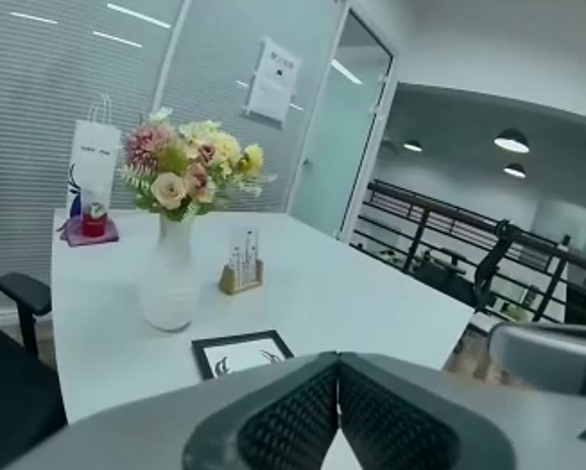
Of the two, pixel (540, 216) and pixel (448, 52), the one nearest the camera is pixel (448, 52).
Of the two, pixel (169, 67) and pixel (153, 318), the one nearest the camera is pixel (153, 318).
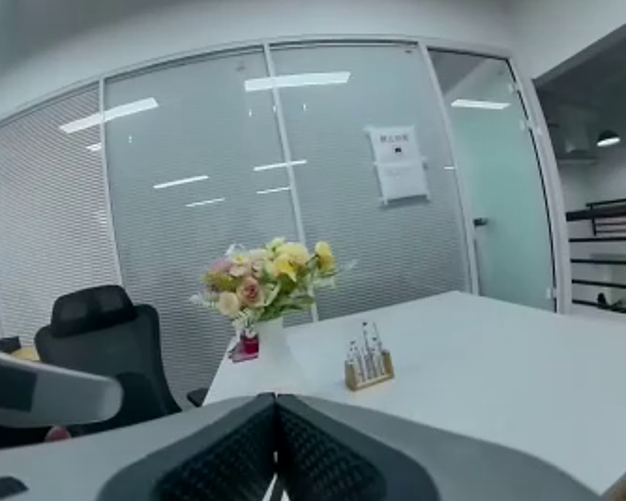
Of the two, pixel (467, 421) and pixel (128, 246), the one nearest the camera is pixel (467, 421).
Of the two, pixel (484, 338) and pixel (516, 145), the one nearest the camera is pixel (484, 338).
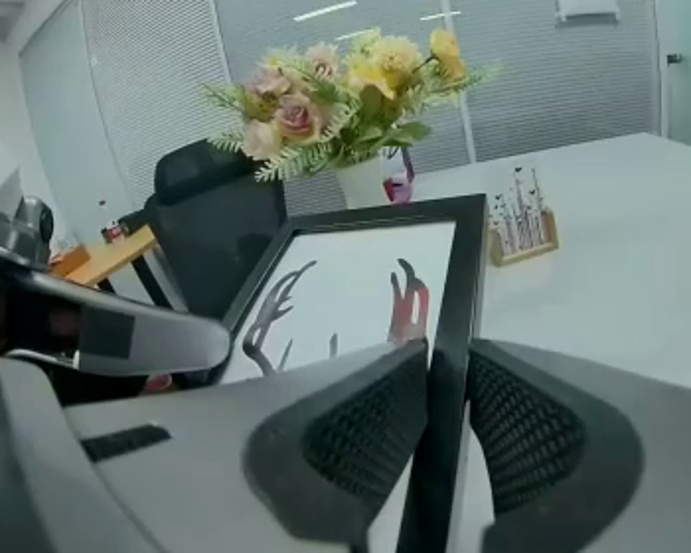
Of the two, pixel (415, 222) and pixel (253, 16), the one nearest the camera is pixel (415, 222).
Of the two, pixel (297, 360) and pixel (614, 0), the one nearest the camera is pixel (297, 360).
